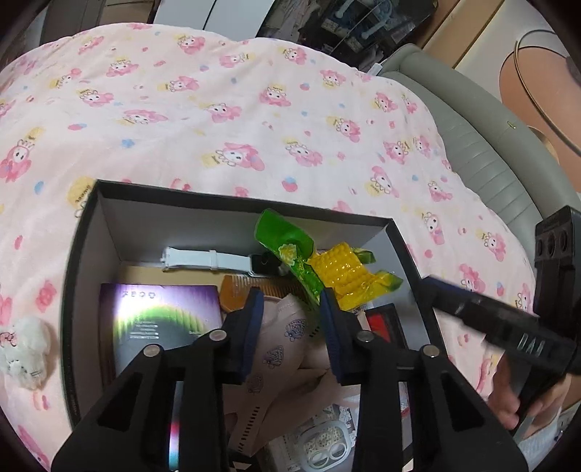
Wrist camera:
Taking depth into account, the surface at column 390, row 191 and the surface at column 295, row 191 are 24.2 cm apart.
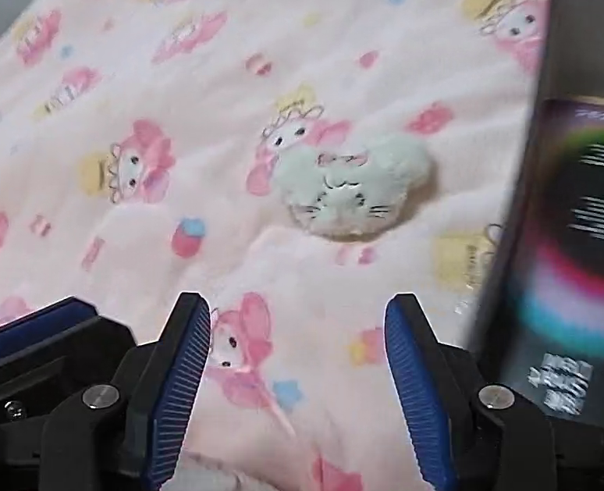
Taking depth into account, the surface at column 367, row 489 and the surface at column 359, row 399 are 5.1 cm apart.
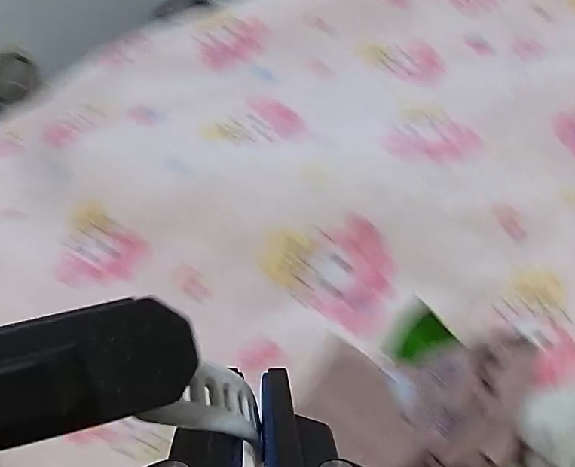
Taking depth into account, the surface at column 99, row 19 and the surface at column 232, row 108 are 167.8 cm apart.
